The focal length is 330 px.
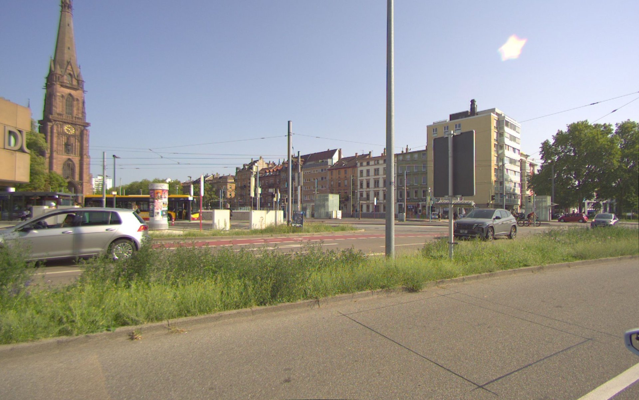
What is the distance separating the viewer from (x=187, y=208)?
36239mm

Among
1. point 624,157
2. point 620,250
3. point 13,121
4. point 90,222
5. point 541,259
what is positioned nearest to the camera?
point 541,259

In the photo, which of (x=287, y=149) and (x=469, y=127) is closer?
(x=469, y=127)

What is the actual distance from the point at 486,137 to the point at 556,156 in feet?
48.7

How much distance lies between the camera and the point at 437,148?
29.4ft

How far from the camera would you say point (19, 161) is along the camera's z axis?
2084 cm

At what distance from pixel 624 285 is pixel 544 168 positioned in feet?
255

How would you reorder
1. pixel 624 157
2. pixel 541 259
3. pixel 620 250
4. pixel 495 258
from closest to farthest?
pixel 495 258
pixel 541 259
pixel 620 250
pixel 624 157

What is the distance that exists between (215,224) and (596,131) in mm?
85291

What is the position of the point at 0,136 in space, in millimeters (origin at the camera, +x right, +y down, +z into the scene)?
(-19318, -3822, 19701)

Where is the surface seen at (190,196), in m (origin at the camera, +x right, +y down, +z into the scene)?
(-13.71, -0.54, 34.15)

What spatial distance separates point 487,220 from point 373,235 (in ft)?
19.3

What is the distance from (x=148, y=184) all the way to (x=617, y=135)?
88.2 m

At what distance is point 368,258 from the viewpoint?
21.1 feet

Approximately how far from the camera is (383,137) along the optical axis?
730 cm

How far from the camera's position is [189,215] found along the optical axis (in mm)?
36421

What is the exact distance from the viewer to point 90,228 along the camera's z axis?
28.2 feet

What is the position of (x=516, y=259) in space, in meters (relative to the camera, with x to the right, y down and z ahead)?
(4.66, 1.32, 7.86)

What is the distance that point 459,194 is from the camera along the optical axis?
841 cm

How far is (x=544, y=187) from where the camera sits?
69.7 metres

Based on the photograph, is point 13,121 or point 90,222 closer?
point 90,222

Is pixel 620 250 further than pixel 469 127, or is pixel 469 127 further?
pixel 620 250

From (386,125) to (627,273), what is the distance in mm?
6252
